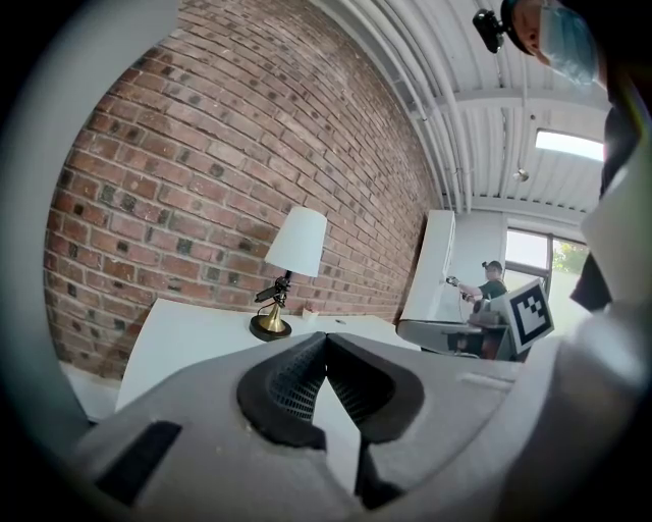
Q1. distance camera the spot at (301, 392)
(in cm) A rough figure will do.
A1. 7

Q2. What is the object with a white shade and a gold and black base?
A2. A table lamp

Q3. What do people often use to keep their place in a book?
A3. A bookmark

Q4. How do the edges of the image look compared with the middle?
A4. The corners are dark and the view is curved, as with a fisheye lens.

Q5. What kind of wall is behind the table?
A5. It is a wall of reddish-brown bricks.

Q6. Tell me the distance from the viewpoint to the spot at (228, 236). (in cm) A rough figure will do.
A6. 42

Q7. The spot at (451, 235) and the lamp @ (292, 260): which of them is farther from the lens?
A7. spot at (451, 235)

